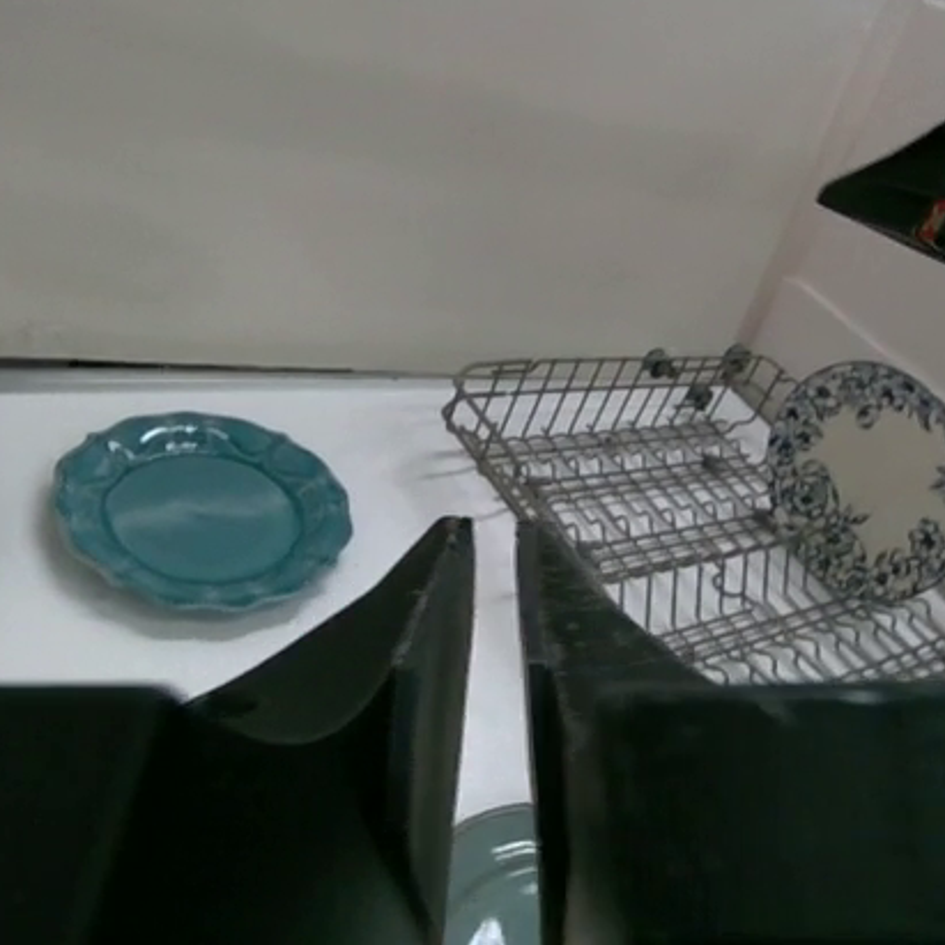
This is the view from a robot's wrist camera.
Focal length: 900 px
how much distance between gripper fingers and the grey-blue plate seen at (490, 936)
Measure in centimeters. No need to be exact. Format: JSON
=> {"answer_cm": 41}
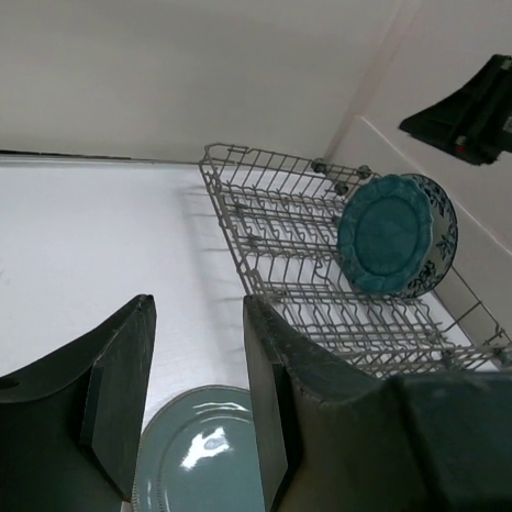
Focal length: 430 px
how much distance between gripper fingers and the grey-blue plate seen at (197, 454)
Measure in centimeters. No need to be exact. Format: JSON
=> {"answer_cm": 36}
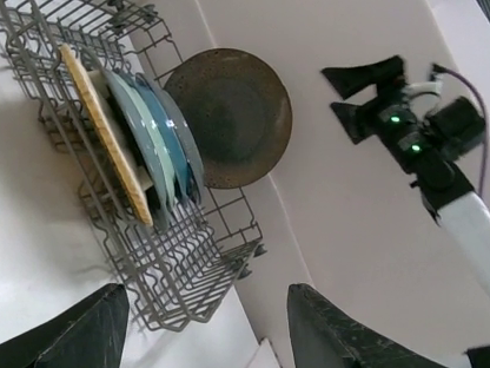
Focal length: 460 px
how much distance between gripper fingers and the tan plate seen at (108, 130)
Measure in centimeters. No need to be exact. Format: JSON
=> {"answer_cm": 32}
